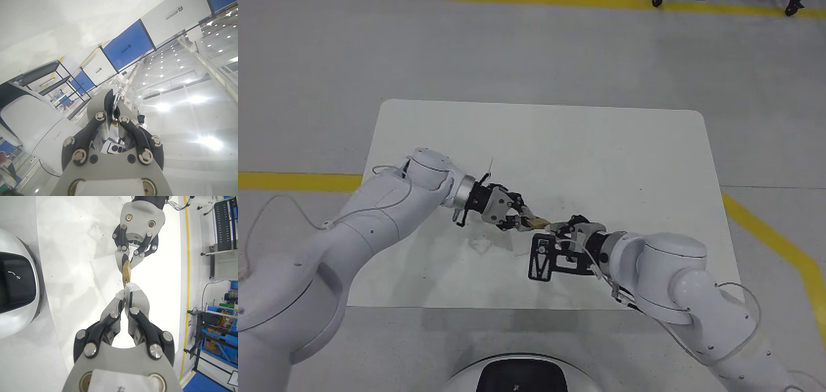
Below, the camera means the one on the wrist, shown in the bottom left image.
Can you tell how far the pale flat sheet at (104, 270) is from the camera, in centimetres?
29.4

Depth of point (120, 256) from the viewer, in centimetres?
17.8

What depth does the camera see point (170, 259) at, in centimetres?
43.7

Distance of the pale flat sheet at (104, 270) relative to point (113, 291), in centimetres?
7.8

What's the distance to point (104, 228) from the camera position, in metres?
0.282

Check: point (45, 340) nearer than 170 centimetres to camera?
yep

